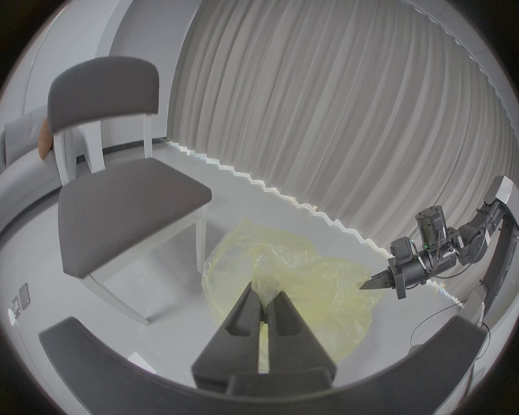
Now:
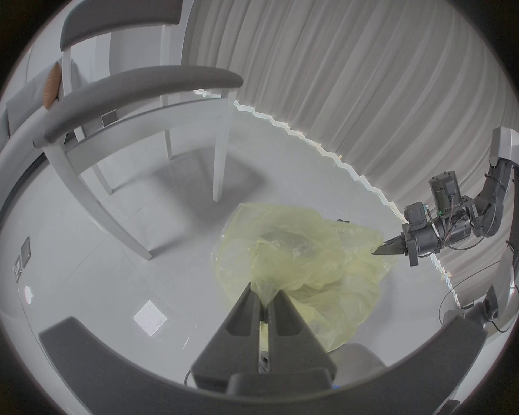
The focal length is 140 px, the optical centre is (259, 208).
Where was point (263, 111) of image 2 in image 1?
[241, 170]
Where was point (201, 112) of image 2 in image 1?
[181, 225]
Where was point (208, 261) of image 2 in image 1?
[197, 326]
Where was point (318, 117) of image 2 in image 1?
[290, 174]
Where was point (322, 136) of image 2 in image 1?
[296, 190]
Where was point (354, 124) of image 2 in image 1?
[323, 175]
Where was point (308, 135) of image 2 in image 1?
[283, 190]
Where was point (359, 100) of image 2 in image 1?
[325, 153]
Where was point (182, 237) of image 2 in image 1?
[174, 306]
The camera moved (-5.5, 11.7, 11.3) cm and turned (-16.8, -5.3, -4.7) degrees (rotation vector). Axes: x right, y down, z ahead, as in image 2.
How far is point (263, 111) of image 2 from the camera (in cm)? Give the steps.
In image 1: (241, 170)
Lens distortion: too large to triangulate
Depth by eye ~ 126.9 cm
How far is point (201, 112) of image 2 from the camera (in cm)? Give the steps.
In image 1: (181, 225)
Lens distortion: too large to triangulate
Depth by eye ~ 23.3 cm
